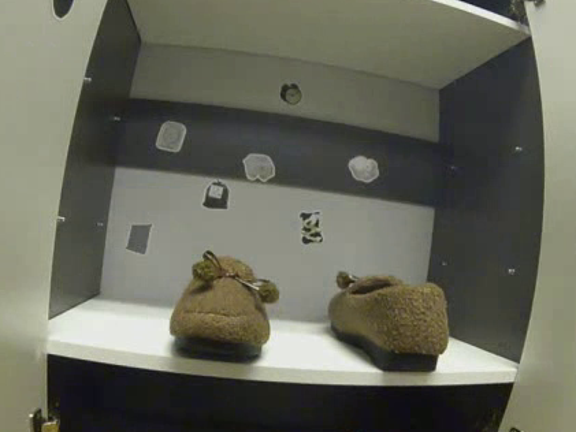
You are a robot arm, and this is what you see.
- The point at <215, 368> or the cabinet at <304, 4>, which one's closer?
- The nearer one is the point at <215, 368>.
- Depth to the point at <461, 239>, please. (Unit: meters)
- About 0.603 m from the camera.
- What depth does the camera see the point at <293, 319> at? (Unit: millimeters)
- It's about 662 mm away.
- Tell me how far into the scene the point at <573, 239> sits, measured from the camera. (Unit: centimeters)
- Estimated at 35.9 cm.
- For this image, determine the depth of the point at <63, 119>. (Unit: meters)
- Roughly 0.315 m from the viewpoint.
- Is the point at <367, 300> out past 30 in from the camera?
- No
